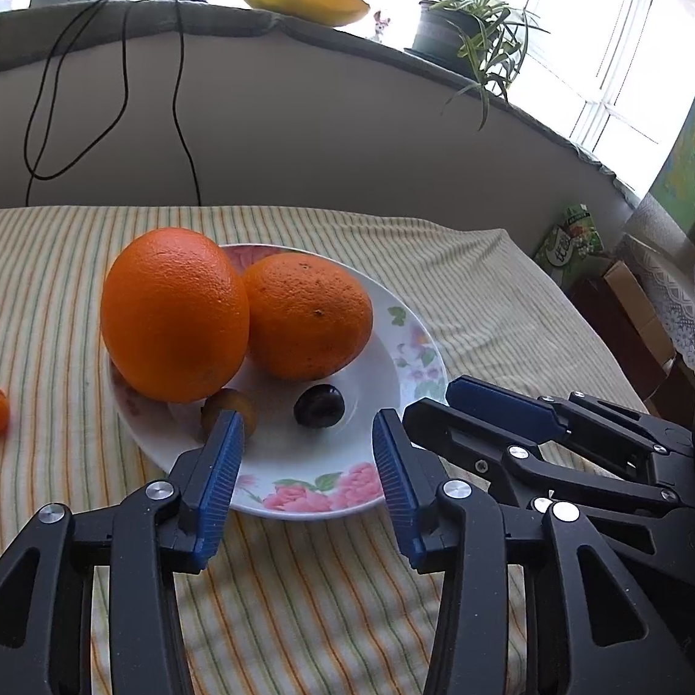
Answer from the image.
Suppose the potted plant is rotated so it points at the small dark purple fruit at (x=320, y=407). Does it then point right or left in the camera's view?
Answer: left
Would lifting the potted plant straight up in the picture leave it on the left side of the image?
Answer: no
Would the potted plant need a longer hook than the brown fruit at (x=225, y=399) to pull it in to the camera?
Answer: yes
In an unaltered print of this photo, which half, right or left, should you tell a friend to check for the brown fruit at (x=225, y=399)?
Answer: left
